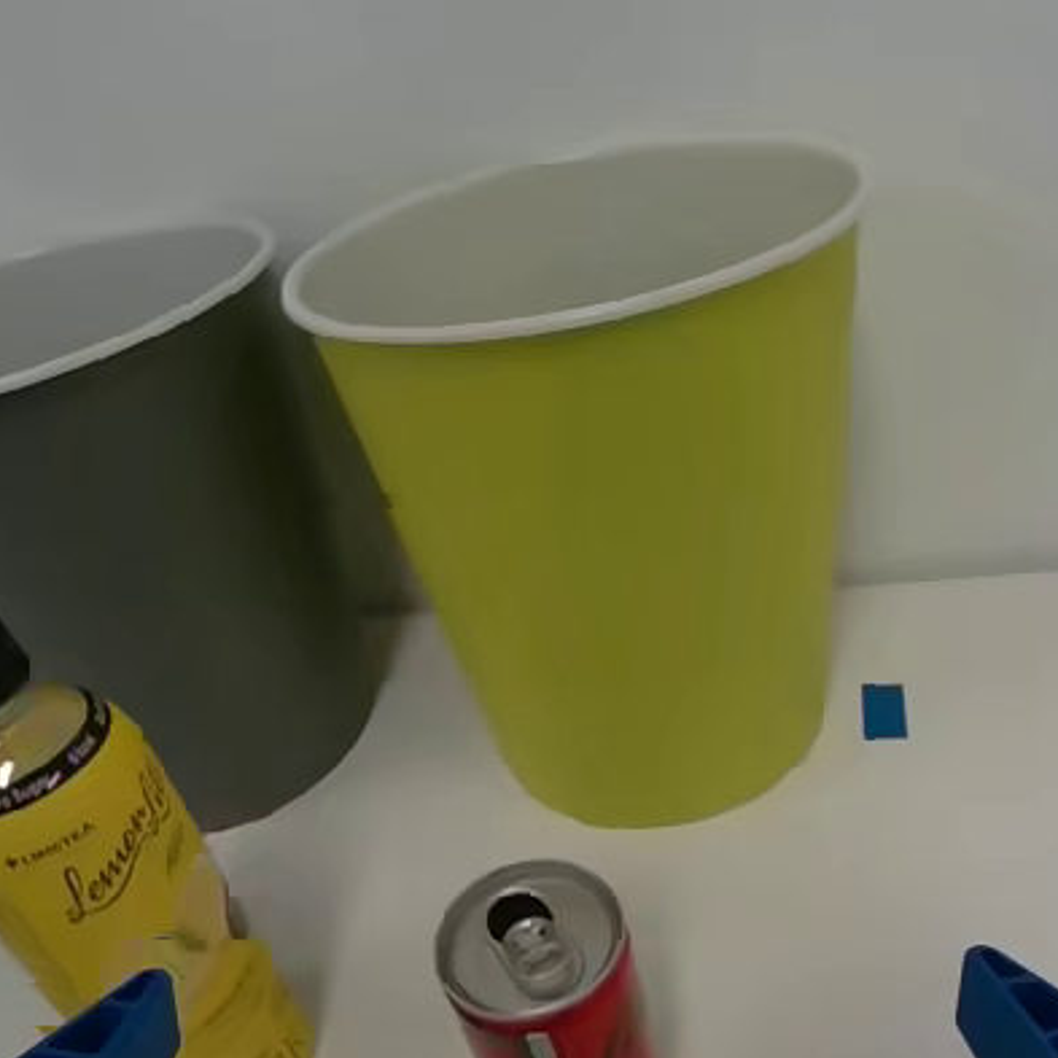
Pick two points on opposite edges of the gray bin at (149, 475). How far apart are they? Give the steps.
Physical span ≈ 28.6 cm
Opposite edges: (67, 245), (232, 823)
Span in the image = √((232 - 67)² + (823 - 245)²) = 601 px
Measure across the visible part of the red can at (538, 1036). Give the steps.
Physical span ≈ 4.7 cm
Opposite edges: (478, 1056), (641, 1002)
Span in the image = √((641 - 478)² + (1056 - 1002)²) = 172 px
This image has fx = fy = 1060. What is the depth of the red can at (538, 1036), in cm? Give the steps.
Distance from the camera = focal length × physical span / span in the image = 1060 × 4.7 / 172 = 29.0 cm
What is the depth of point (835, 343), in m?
0.349
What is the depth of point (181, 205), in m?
0.483
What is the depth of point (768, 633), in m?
0.401
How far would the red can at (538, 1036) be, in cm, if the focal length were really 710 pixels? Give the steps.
Distance from the camera = focal length × physical span / span in the image = 710 × 4.7 / 172 = 19.4 cm
